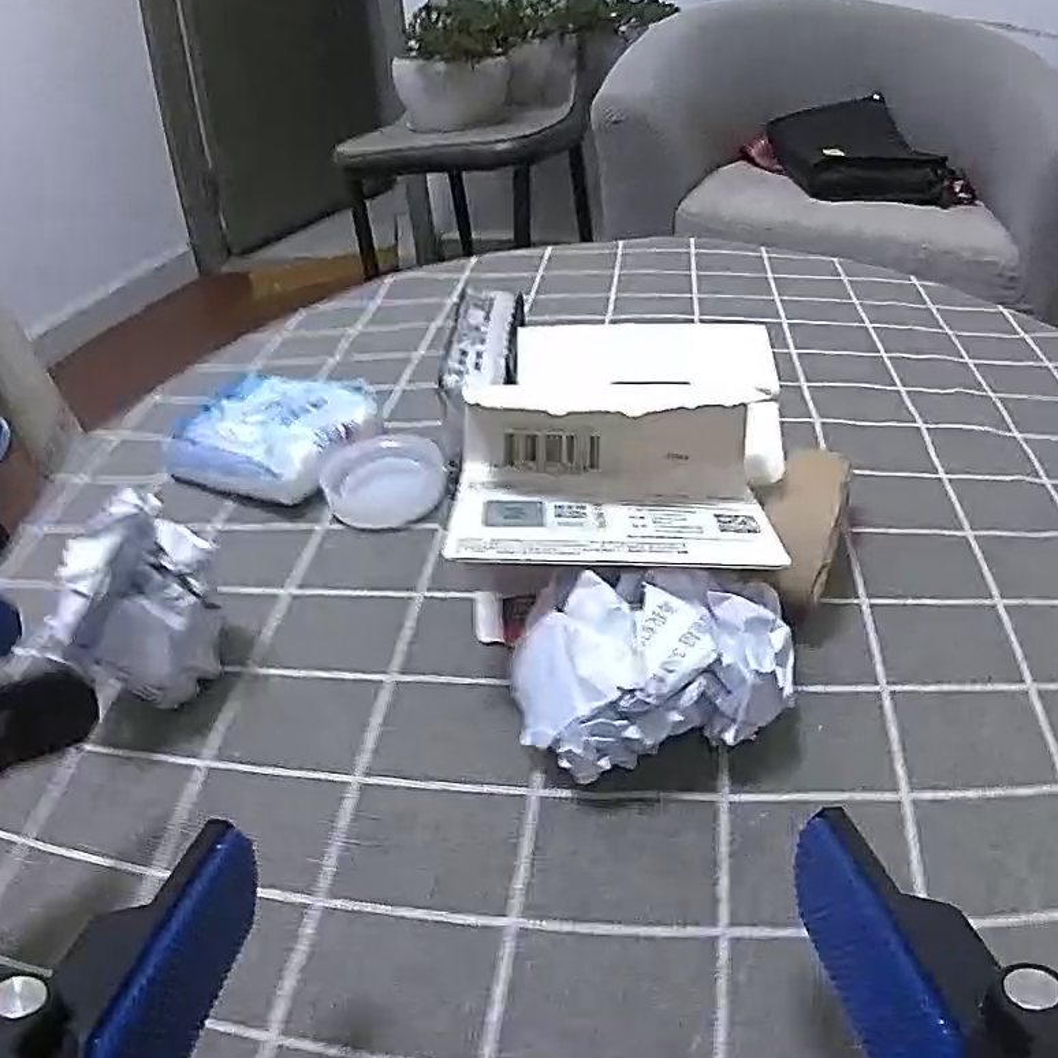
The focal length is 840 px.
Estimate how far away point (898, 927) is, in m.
0.086
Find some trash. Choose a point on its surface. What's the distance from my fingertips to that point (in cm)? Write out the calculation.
Where the fingertips would meet: at (529, 827), depth ≈ 12.9 cm
Trash: at (634, 663), depth ≈ 16.3 cm
Ahead = object depth - fingertip depth = 16.3 - 12.9 = 3.4 cm
Right of the fingertips ≈ 2.1 cm
Down from the fingertips ≈ -2.3 cm
Distance = sqrt(ahead^2 + right^2 + down^2) = sqrt(3.4^2 + 2.1^2 + (-2.3)^2) = 4.6 cm
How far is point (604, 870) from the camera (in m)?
0.162
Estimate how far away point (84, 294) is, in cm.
198.9
